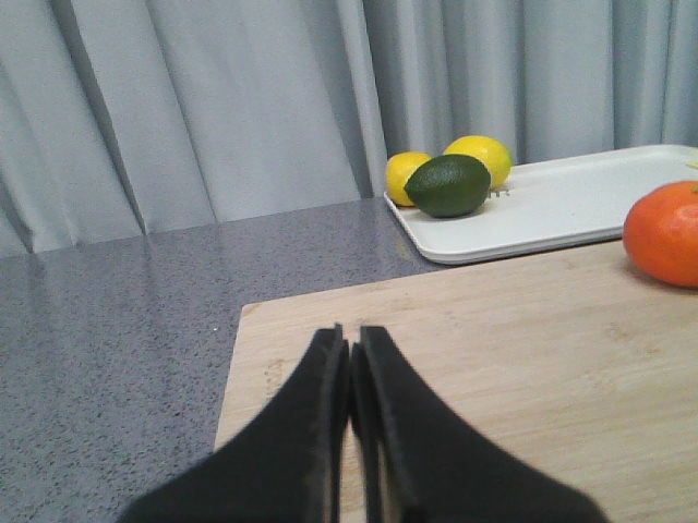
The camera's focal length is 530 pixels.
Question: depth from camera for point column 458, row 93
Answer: 71.3 cm.

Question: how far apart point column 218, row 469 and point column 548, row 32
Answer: 73.4 cm.

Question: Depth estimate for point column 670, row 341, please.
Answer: 27.2 cm.

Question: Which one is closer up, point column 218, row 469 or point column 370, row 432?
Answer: Point column 218, row 469.

